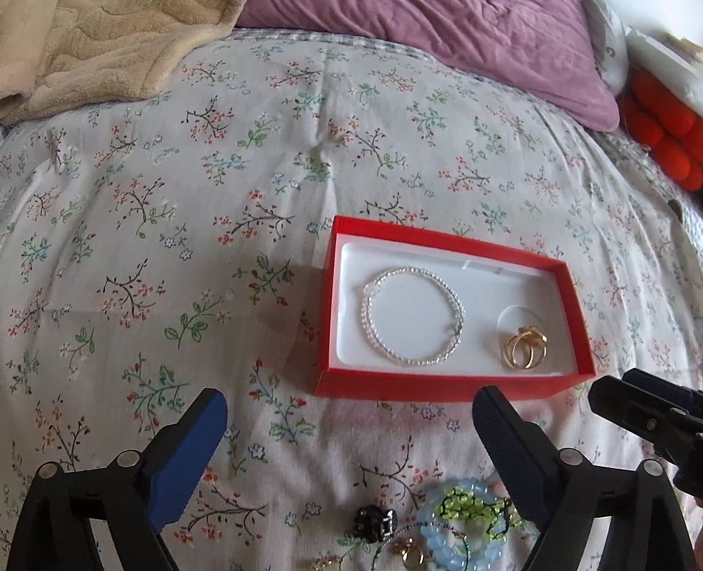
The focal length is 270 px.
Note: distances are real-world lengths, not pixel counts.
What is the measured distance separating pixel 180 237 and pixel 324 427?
17.0cm

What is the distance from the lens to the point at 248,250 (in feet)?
0.723

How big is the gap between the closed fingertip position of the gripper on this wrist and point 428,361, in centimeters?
6.2

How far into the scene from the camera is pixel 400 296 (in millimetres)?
192

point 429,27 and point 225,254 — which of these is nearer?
point 225,254

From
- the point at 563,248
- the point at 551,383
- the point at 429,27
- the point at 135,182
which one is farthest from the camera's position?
the point at 429,27

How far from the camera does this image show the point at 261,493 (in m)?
0.150

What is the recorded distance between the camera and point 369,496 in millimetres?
161

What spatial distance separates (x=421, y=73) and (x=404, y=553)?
48.9 cm

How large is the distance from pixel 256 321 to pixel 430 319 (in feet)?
0.353

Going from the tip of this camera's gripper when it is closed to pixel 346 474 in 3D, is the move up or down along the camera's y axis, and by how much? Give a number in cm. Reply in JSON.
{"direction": "down", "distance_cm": 6.9}

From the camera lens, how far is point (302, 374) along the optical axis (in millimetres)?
193

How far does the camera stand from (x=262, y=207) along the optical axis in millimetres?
239

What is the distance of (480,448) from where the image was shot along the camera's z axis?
18.4 cm

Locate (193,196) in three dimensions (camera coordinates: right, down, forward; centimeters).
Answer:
(-13.1, -8.1, 23.3)

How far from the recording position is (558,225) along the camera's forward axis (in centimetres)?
30.1

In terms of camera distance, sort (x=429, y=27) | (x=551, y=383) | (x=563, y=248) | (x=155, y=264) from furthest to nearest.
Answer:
(x=429, y=27), (x=563, y=248), (x=155, y=264), (x=551, y=383)

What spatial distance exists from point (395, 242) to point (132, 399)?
194 mm

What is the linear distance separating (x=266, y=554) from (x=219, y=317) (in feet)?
0.487

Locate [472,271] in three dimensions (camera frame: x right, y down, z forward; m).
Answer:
(0.082, -0.016, 0.210)

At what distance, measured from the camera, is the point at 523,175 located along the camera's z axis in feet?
1.057

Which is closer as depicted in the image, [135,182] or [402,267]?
[402,267]

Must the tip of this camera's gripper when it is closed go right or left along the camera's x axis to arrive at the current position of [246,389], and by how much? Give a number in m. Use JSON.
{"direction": "left", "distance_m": 0.061}

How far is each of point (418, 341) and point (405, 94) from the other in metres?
0.288

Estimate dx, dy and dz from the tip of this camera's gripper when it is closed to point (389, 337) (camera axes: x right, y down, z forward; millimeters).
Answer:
(21, -11, 47)

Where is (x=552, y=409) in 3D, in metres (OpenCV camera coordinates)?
(0.157, 0.089, 0.205)

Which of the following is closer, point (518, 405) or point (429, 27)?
point (518, 405)
